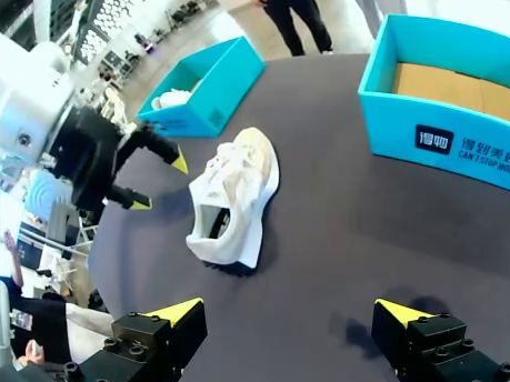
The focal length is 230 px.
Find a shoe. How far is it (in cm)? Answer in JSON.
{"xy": [235, 194], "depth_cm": 36.0}
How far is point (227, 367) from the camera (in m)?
0.354
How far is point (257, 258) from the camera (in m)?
0.404
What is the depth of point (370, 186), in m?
0.367
